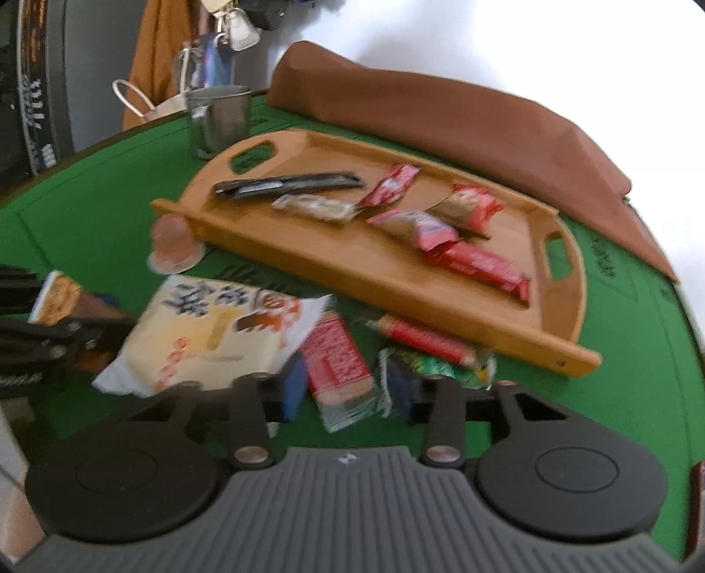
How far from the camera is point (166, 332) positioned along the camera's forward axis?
15.4cm

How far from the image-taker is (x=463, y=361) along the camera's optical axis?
0.619 ft

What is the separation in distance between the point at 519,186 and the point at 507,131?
12.5cm

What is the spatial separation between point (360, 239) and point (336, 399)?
0.472ft

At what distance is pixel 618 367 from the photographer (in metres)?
0.208

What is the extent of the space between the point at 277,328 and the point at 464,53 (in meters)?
0.964

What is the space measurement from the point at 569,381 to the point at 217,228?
0.288 m

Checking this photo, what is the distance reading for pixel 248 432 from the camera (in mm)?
65

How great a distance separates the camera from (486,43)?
687 mm

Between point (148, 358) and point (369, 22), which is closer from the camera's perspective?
point (148, 358)

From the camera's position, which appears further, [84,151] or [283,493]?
[84,151]

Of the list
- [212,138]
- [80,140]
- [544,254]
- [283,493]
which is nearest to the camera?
[283,493]

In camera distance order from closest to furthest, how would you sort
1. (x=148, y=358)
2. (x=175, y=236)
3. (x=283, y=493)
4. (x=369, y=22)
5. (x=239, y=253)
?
(x=283, y=493) < (x=148, y=358) < (x=175, y=236) < (x=239, y=253) < (x=369, y=22)

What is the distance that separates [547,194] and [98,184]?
0.631 m

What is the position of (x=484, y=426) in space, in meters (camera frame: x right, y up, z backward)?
(0.075, -0.079, -0.156)

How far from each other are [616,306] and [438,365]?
0.252 meters

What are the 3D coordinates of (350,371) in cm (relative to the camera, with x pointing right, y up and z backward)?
(0.2, -4.8, -17.1)

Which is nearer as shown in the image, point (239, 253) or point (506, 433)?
point (506, 433)

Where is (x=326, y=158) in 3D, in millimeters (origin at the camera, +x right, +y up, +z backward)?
(-26, 153, -392)

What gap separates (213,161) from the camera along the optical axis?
29.0 centimetres

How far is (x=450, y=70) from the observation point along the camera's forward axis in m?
0.790

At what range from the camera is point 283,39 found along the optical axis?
95.9 cm

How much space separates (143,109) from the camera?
84.0 centimetres
